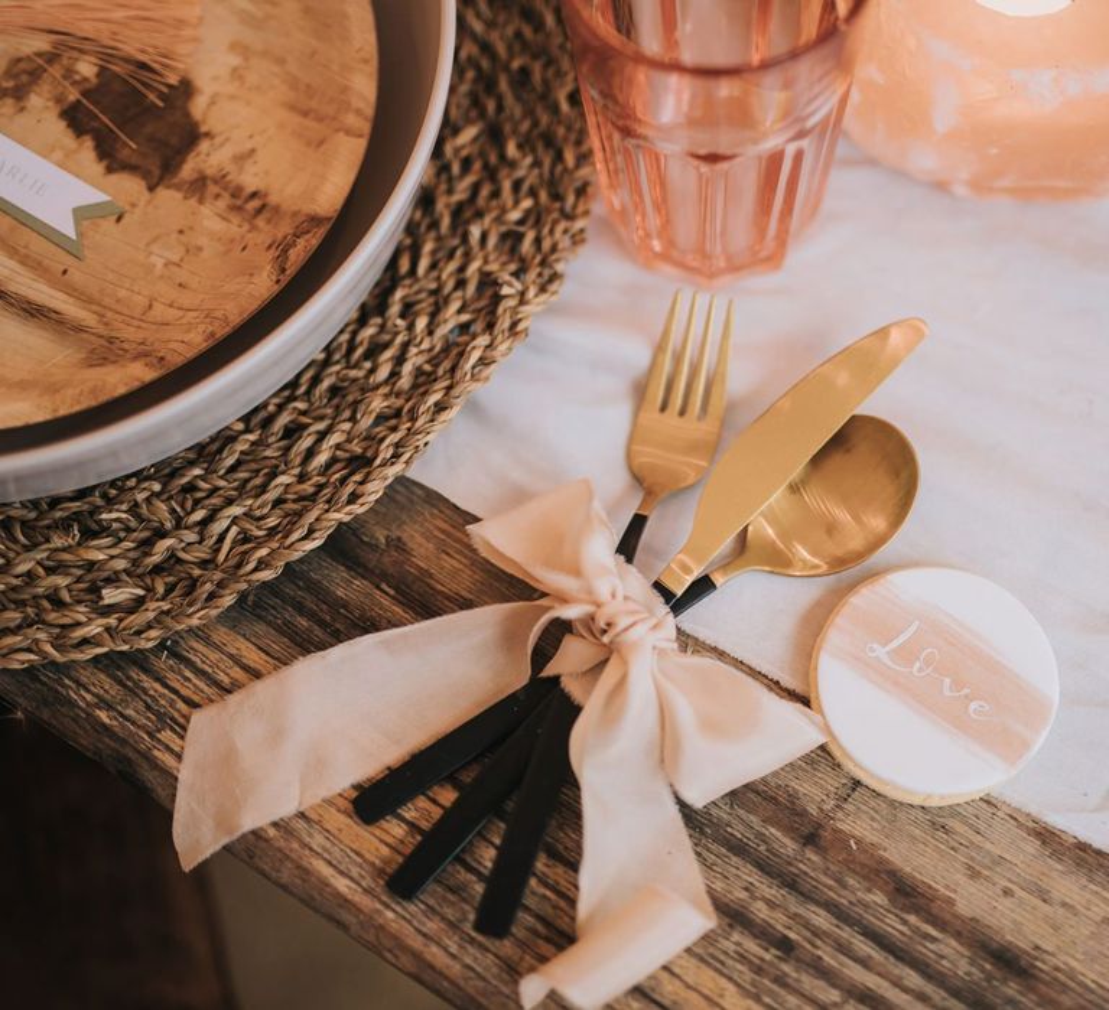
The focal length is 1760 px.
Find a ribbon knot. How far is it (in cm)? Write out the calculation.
Location: (631, 625)
Edge pixels: (578, 622), (676, 629)
Span in the image = √((676 − 578)² + (629 − 622)²) = 98 px
Real span ≈ 2.7 cm
Distance = focal length × real span / span in the image = 1760 × 2.7 / 98 = 48.5 cm
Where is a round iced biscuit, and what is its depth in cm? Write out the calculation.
Location: (933, 686)
Edge pixels: (818, 651), (1051, 720)
Span in the image = √((1051 − 818)² + (720 − 651)²) = 243 px
Real span ≈ 6.8 cm
Distance = focal length × real span / span in the image = 1760 × 6.8 / 243 = 49.3 cm
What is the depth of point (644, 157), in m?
0.551
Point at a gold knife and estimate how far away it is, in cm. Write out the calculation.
Location: (784, 443)
Edge pixels: (654, 585), (906, 319)
Span in the image = √((906 − 654)² + (585 − 319)²) = 366 px
Real span ≈ 10.7 cm
Distance = focal length × real span / span in the image = 1760 × 10.7 / 366 = 51.5 cm
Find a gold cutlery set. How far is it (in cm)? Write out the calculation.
Location: (745, 499)
Edge pixels: (399, 893), (897, 322)
Span in the image = √((897 − 399)² + (893 − 322)²) = 758 px
Real span ≈ 22.3 cm
Distance = focal length × real span / span in the image = 1760 × 22.3 / 758 = 51.8 cm
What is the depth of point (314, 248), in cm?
52.4
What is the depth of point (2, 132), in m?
0.548
